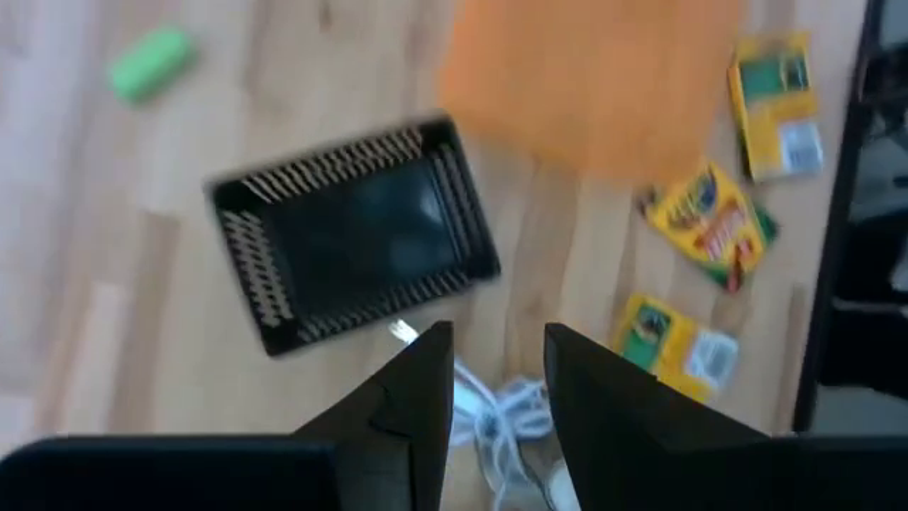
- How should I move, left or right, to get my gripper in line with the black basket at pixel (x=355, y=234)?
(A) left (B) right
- (A) left
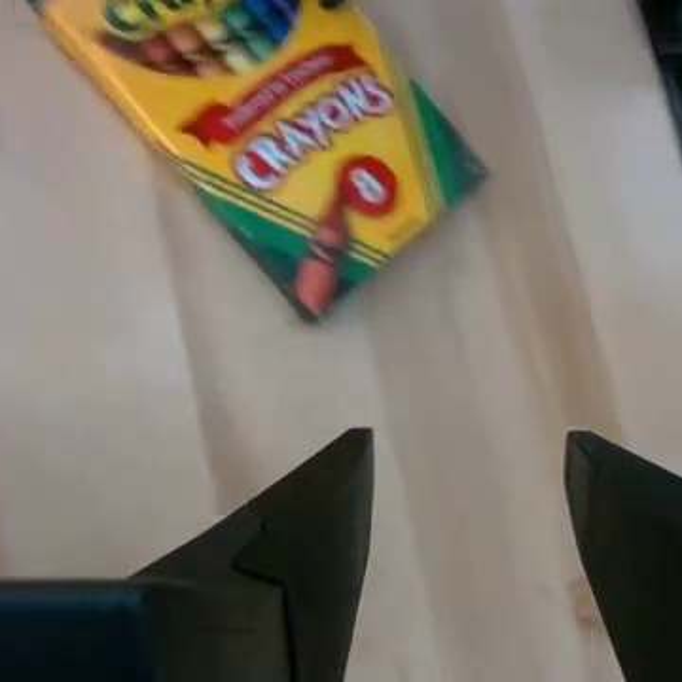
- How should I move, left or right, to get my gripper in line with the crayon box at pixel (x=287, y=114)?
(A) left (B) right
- (A) left
